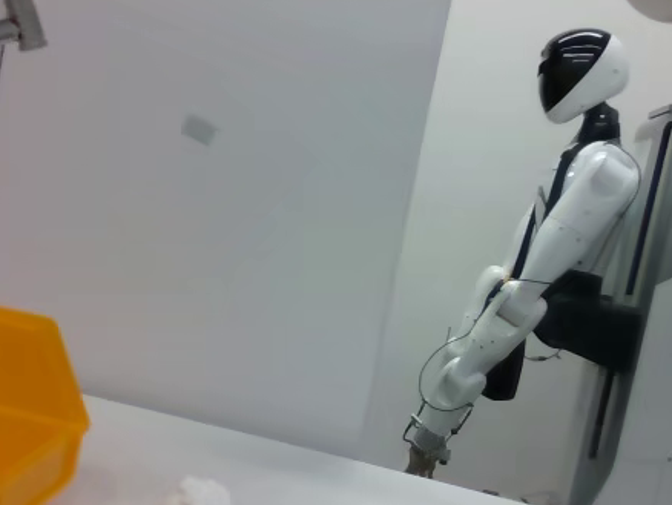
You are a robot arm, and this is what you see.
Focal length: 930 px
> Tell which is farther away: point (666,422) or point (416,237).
Point (416,237)
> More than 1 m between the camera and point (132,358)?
No
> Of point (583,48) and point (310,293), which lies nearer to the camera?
Point (310,293)
